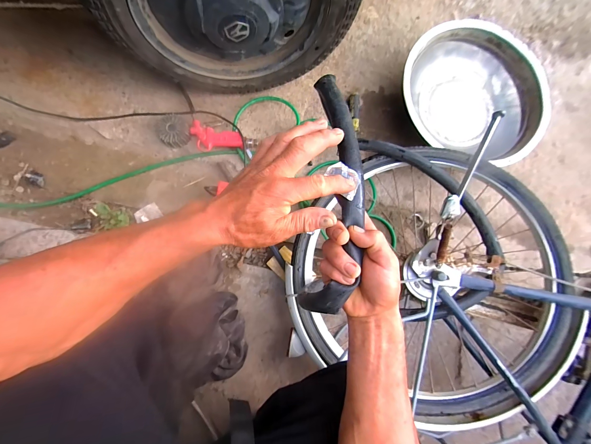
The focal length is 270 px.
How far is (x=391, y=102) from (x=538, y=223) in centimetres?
44.1

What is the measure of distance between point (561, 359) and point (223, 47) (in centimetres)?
87.5

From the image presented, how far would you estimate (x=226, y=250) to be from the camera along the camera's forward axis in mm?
659

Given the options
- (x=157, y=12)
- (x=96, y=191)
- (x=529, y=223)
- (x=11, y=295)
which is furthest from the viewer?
(x=96, y=191)

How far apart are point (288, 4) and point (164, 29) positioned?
9.09 inches

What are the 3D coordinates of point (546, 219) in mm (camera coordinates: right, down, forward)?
(496, -5, 527)

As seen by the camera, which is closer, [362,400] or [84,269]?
[84,269]

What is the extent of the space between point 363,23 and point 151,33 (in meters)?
0.57

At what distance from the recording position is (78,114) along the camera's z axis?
62.9 cm

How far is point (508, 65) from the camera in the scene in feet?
2.37

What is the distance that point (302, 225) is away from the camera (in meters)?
0.27

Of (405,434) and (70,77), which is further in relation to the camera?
(70,77)

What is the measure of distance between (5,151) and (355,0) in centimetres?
82.3

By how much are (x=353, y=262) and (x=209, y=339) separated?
385 mm

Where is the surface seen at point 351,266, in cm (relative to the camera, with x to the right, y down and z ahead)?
(6.0, 4.8, 28.9)

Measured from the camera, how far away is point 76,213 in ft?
2.04

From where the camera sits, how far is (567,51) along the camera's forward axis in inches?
32.69

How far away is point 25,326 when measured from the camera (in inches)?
8.42

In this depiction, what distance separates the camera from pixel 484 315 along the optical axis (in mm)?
605

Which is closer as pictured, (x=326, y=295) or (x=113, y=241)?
(x=113, y=241)

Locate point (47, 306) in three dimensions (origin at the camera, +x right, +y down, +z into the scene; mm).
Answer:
(-204, 69, 220)

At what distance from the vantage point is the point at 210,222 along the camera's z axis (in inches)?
10.54

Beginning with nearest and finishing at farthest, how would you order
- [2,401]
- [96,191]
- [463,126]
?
1. [2,401]
2. [96,191]
3. [463,126]
